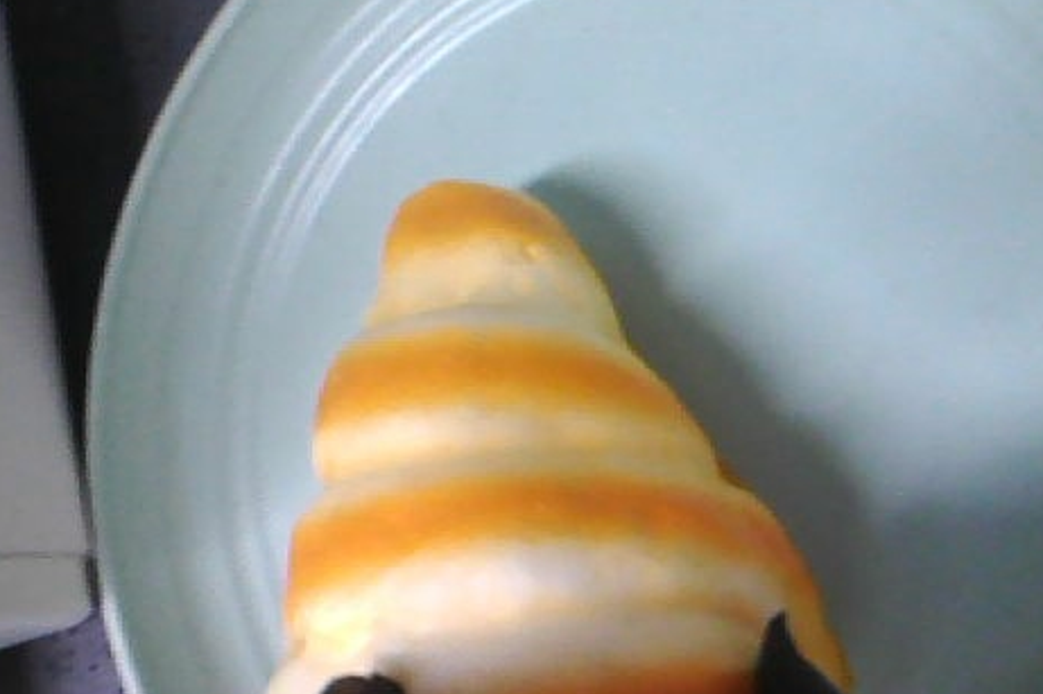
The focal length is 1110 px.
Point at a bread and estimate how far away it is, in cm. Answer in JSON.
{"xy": [530, 545], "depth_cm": 11.4}
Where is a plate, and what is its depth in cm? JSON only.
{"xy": [928, 206], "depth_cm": 16.3}
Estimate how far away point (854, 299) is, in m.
0.169
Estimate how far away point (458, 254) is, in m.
0.152
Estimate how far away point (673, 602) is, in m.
0.113
